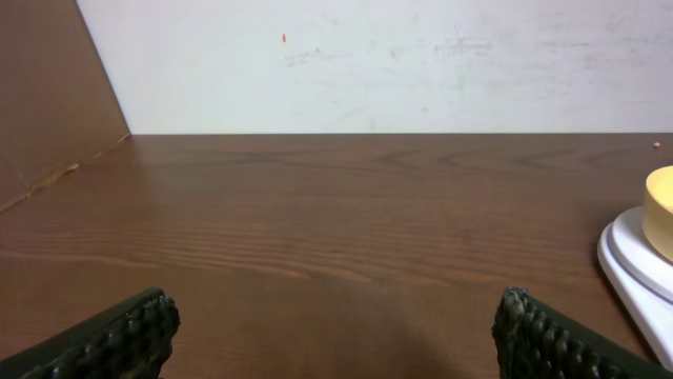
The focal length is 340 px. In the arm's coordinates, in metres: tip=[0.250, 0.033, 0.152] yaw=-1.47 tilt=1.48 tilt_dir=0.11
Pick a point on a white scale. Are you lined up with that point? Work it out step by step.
White scale: at (638, 270)
Going straight down, the gripper lands: below the image
Gap right in the image ≈ 0.224 m
Gap up in the image ≈ 0.128 m
Image right, in the arm's axes = (cos(yaw), sin(yaw)) = (cos(-1.47), sin(-1.47)) = (0.101, -0.995)
Image up, in the arm's axes = (-sin(yaw), cos(yaw)) = (0.995, 0.101)
Move = gap right × image right + gap up × image up = 0.224 × (0.101, -0.995) + 0.128 × (0.995, 0.101) = (0.150, -0.210) m
Target = tip + move = (0.250, 0.033) + (0.150, -0.210) = (0.400, -0.177) m
Length of the move = √(0.150² + (-0.210)²) = 0.258 m
Lined up (within 0.02 m)? 0.258 ≥ 0.02, so no
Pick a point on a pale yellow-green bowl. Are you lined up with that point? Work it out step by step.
Pale yellow-green bowl: at (657, 219)
Going straight down, the gripper lands: below the image
Gap right in the image ≈ 0.237 m
Gap up in the image ≈ 0.145 m
Image right, in the arm's axes = (cos(yaw), sin(yaw)) = (cos(-1.47), sin(-1.47)) = (0.101, -0.995)
Image up, in the arm's axes = (-sin(yaw), cos(yaw)) = (0.995, 0.101)
Move = gap right × image right + gap up × image up = 0.237 × (0.101, -0.995) + 0.145 × (0.995, 0.101) = (0.168, -0.221) m
Target = tip + move = (0.250, 0.033) + (0.168, -0.221) = (0.418, -0.188) m
Length of the move = √(0.168² + (-0.221)²) = 0.278 m
Lined up (within 0.02 m)? 0.278 ≥ 0.02, so no
